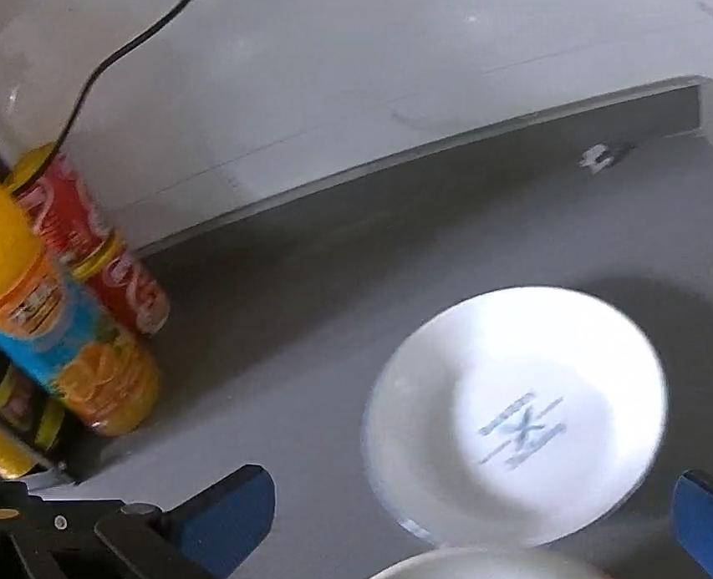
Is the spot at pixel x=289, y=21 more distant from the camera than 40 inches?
No.
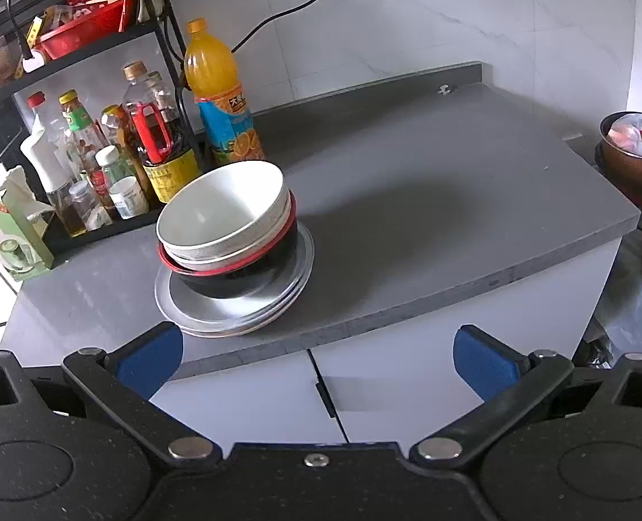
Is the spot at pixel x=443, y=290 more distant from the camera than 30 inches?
No.
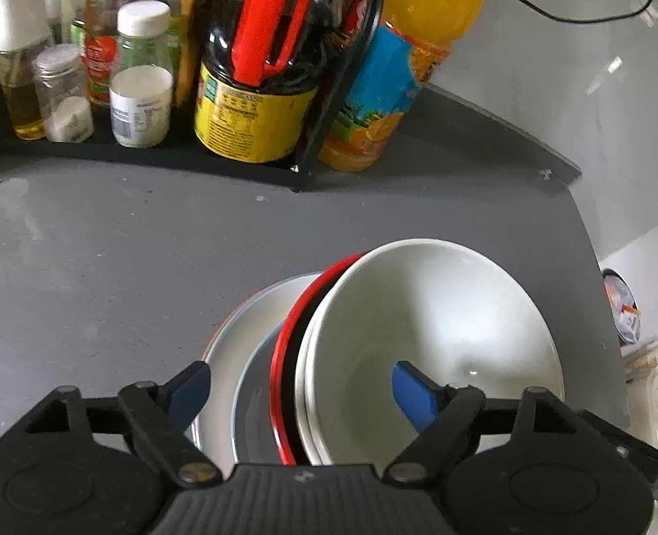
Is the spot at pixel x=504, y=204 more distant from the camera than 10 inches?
Yes.
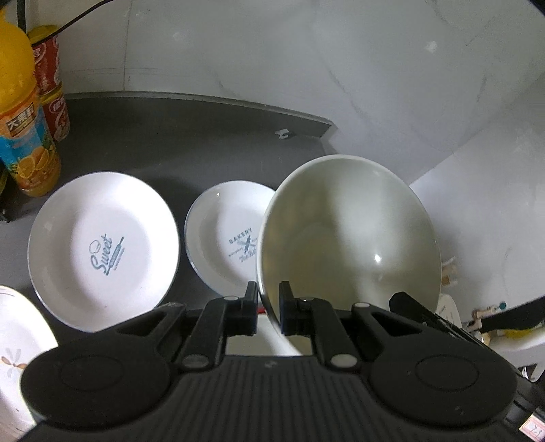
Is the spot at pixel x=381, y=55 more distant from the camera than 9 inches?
Yes.
